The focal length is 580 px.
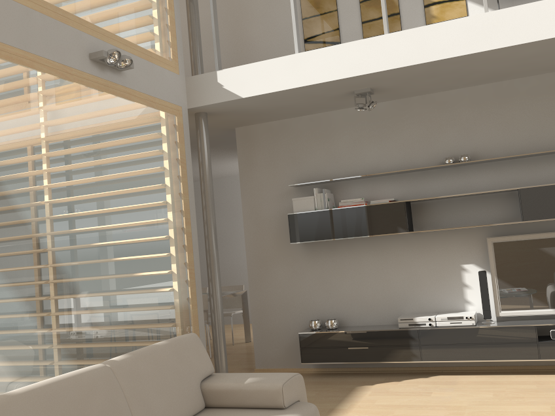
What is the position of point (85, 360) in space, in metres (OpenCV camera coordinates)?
(-1.27, 1.00, 3.88)

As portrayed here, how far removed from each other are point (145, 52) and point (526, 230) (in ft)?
12.4

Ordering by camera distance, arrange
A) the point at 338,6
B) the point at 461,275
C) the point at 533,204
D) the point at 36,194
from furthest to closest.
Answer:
the point at 338,6
the point at 461,275
the point at 533,204
the point at 36,194

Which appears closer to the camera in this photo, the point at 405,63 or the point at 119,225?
the point at 119,225

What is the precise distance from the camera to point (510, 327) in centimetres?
508

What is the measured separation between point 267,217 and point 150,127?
6.23ft

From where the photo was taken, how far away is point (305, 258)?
6.14 metres

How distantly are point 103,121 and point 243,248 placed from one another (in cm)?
650

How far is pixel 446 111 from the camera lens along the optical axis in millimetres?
5629

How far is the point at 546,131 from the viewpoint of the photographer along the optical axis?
17.3 feet

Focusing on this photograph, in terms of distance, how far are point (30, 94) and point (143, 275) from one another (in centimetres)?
160

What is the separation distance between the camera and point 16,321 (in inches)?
134

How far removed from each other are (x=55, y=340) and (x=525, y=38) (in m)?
3.95

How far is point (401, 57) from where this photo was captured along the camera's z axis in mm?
4709

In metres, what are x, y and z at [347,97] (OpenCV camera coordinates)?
(0.68, -1.06, 5.57)

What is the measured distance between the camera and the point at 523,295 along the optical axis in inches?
206

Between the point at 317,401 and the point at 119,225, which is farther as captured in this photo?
the point at 317,401

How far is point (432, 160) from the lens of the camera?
566 cm

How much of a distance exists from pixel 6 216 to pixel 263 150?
3351mm

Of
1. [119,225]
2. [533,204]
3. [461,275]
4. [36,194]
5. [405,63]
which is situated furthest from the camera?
[461,275]

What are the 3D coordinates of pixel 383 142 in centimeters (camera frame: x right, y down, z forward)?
(108, -67, 585)

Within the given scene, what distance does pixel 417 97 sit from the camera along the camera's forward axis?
18.8ft

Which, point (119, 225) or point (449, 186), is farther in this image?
point (449, 186)
